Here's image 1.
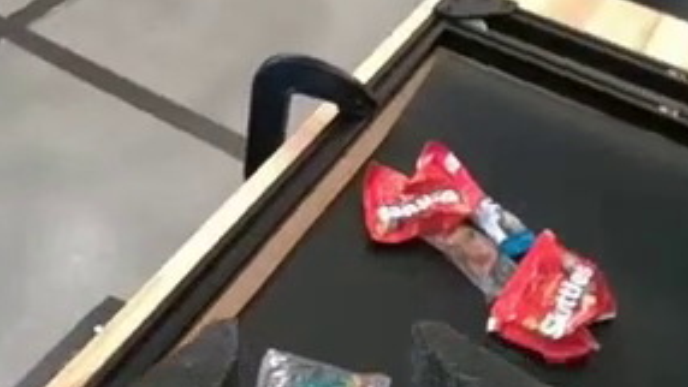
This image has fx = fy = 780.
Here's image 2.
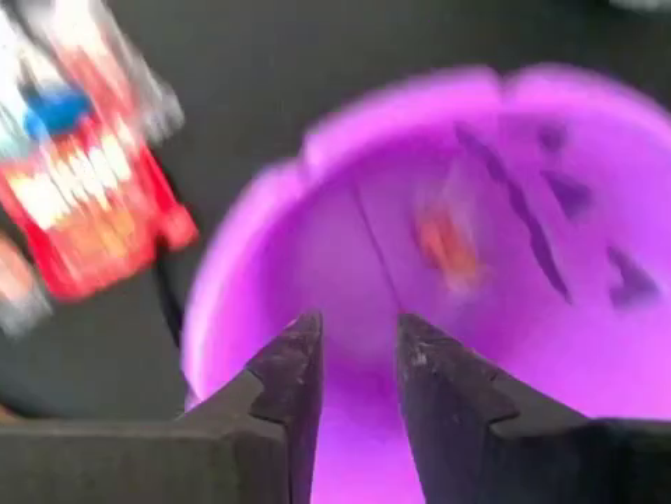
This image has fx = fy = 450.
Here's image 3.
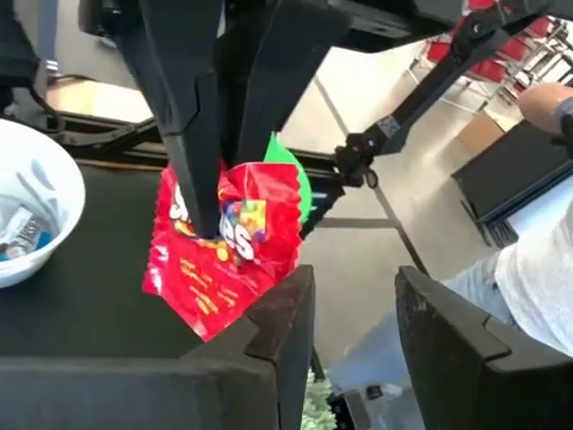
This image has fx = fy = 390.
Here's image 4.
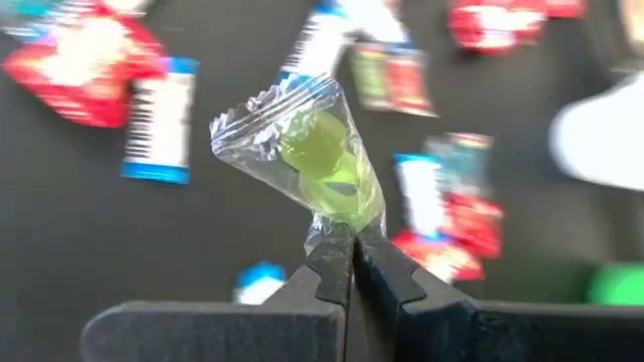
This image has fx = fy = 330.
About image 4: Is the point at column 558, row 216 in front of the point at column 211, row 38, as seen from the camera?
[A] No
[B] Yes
A

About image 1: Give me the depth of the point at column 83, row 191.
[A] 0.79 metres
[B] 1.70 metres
B

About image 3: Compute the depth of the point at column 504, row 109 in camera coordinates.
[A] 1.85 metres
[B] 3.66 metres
B

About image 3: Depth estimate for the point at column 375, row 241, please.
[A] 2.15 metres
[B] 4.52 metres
A

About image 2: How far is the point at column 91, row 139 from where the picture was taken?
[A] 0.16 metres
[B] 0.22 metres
B

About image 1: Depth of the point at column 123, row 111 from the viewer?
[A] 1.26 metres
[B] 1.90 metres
B

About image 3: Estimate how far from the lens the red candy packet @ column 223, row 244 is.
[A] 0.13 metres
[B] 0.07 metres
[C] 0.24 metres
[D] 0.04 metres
A

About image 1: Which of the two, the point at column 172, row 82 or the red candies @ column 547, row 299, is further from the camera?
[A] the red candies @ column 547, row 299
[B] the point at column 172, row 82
B

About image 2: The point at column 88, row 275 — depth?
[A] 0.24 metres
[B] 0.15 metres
A

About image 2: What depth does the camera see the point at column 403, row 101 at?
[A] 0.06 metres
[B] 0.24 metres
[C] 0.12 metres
C

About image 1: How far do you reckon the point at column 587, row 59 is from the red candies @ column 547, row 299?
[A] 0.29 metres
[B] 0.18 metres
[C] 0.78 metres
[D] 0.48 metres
A

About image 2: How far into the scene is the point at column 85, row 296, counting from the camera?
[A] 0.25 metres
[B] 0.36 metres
A

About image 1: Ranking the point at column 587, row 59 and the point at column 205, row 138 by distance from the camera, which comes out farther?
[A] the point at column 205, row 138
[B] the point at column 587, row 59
A

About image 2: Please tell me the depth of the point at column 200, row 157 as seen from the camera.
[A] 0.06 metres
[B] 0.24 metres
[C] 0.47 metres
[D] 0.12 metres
B

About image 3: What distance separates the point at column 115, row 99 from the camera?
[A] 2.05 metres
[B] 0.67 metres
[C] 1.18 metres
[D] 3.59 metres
B

